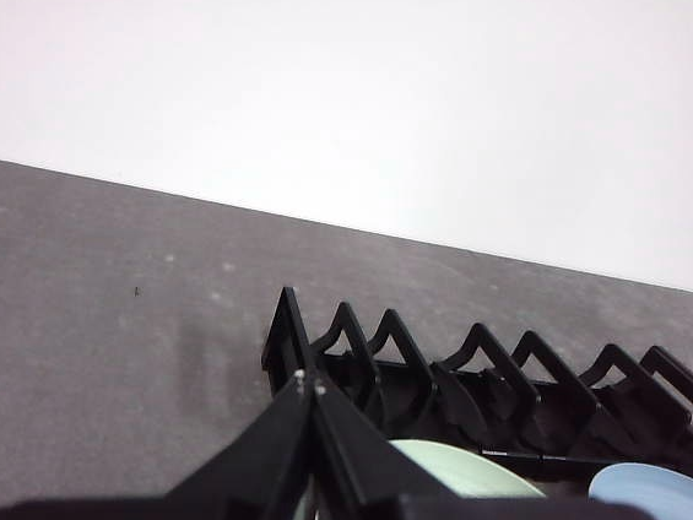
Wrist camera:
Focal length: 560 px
> Side of the green plate at column 460, row 472 with respect to the end effector: left or right? Use a full sentence.
Measured against the claw, the green plate at column 460, row 472 lies right.
> How far ahead of the fingertips, in the direction they point, is the green plate at column 460, row 472? No need to be exact. Use a full sentence.
Moving straight along its axis, the tool tip reaches the level of the green plate at column 460, row 472 after 9 in.
